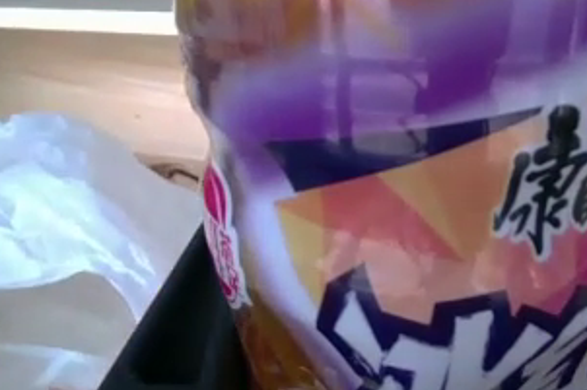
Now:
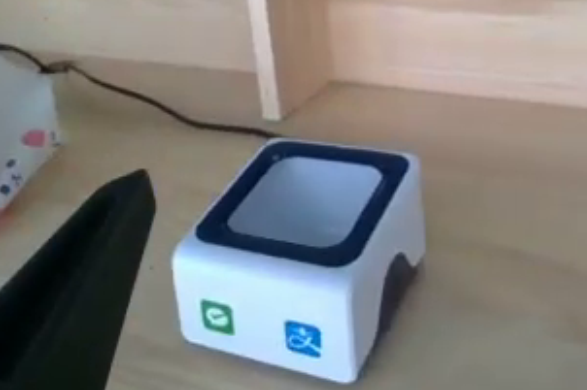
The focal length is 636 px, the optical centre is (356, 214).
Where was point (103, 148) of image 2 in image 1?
hidden
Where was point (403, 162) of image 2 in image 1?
out of view
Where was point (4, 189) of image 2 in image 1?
hidden
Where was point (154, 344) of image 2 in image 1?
out of view
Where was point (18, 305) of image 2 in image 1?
on the gripper
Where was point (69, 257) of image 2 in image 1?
on the gripper
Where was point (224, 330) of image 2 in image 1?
out of view
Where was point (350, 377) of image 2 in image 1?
out of view
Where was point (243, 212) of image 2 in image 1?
out of view
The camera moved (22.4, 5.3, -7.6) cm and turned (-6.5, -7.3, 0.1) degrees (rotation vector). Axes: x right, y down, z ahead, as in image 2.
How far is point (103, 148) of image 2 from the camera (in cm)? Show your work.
In image 1: hidden, so can't triangulate
Estimated depth ≈ 56.1 cm
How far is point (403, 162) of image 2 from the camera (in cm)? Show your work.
In image 1: out of view, so can't triangulate
Estimated depth ≈ 34.0 cm
